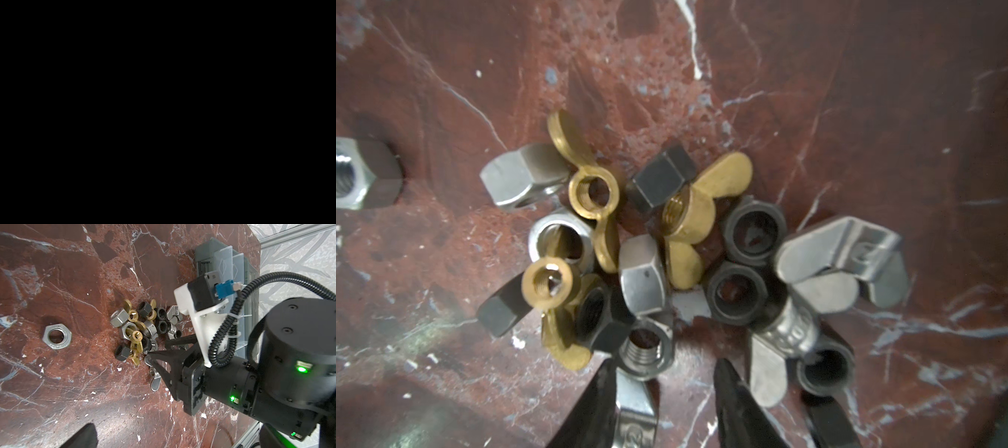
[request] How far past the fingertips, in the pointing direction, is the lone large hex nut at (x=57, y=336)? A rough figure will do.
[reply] 0.10 m
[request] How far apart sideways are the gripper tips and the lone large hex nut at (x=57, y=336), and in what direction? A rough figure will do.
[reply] Left: 0.13 m
